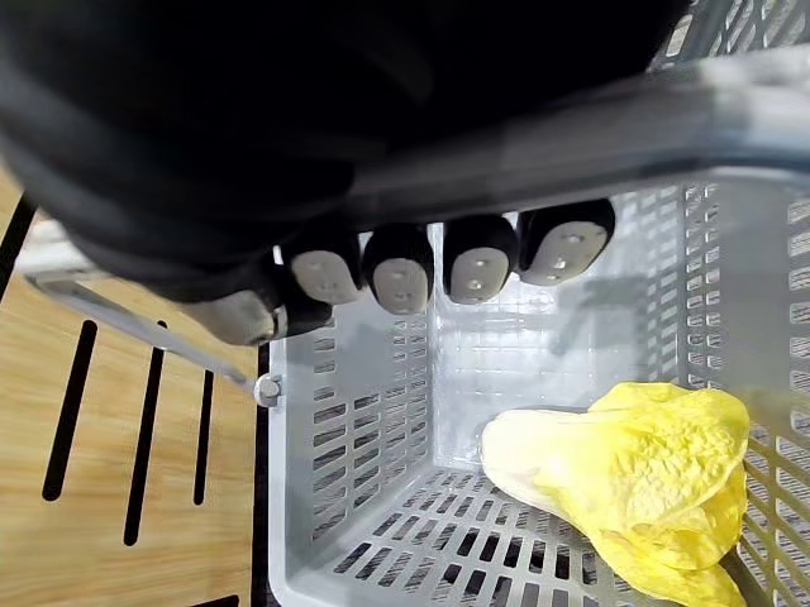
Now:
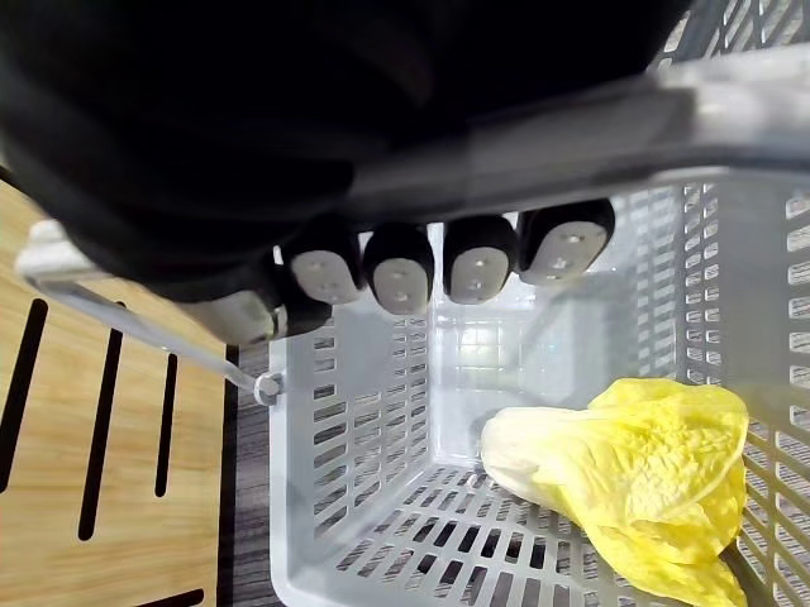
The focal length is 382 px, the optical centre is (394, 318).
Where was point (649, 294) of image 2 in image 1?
[657, 299]
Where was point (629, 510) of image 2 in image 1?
[631, 513]
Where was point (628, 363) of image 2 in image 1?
[642, 373]
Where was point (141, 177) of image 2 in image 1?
on the gripper
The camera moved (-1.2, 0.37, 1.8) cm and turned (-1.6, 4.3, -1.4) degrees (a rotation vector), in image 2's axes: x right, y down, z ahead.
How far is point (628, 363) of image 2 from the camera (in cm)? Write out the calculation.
Match in image 1: (642, 373)
Lens distortion: small
With the camera's turn undone = (642, 373) rotated by (1.6, -4.3, 1.4) degrees = (601, 365)
Parallax in x = 601 − 628 = -27 px
Pixels from centre = 601 − 394 = 207 px
Depth = (focal length × move right − pixels from centre × move ahead) / parallax = (382 × (-1.2) − 207 × 1.8) / (-27) = (-458.4 − 372.6) / (-27) = -831 / (-27) = 30.8 cm
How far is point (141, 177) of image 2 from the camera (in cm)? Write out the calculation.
Match in image 1: it moves with the camera, so can't triangulate
Depth by eye ≈ 5.0 cm
